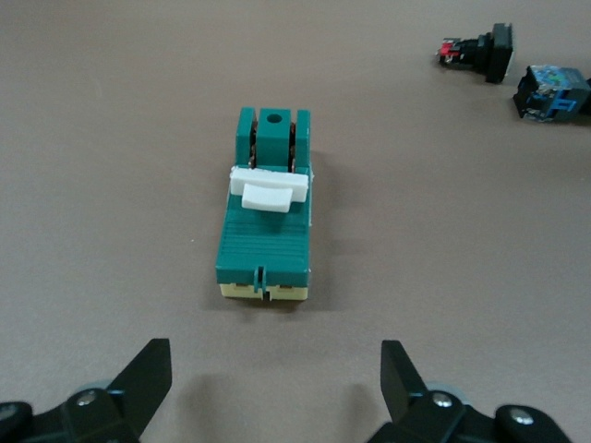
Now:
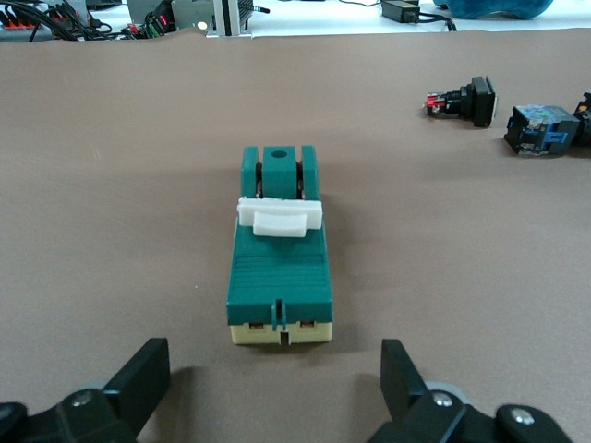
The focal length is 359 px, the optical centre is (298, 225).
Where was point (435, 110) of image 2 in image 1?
[448, 60]
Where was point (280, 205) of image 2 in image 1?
[269, 178]
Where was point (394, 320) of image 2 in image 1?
[365, 285]
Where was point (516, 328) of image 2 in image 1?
[471, 300]
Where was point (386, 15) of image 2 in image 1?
out of view
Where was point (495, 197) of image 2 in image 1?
[486, 168]
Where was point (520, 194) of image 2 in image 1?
[511, 165]
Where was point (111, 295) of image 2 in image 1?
[116, 244]
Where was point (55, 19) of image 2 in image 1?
out of view
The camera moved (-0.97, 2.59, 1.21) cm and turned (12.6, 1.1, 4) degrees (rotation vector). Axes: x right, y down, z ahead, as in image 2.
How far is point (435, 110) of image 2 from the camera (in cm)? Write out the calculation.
Match in image 1: (448, 60)
Lens distortion: small
Corrected for the turn = (448, 60) rotated by (-12.6, -1.1, -4) degrees = (421, 140)
Disparity in y = 140 - 110 = 30 px
Pixels from centre = 140 - 225 = -85 px
Depth = (focal length · move down - pixels from centre · move ahead) / disparity = (359 · 2.59 - (-85) · 1.21) / 30 = (929.81 - (-102.85)) / 30 = 1032.66 / 30 = 34.4 cm
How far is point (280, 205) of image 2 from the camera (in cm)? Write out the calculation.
Match in image 1: (269, 178)
Lens distortion: small
Corrected for the turn = (269, 178) rotated by (-12.6, -1.1, -4) degrees = (262, 260)
Disparity in y = 260 - 205 = 55 px
Pixels from centre = 260 - 225 = 35 px
Depth = (focal length · move down - pixels from centre · move ahead) / disparity = (359 · 2.59 - 35 · 1.21) / 55 = (929.81 - 42.35) / 55 = 887.46 / 55 = 16.1 cm
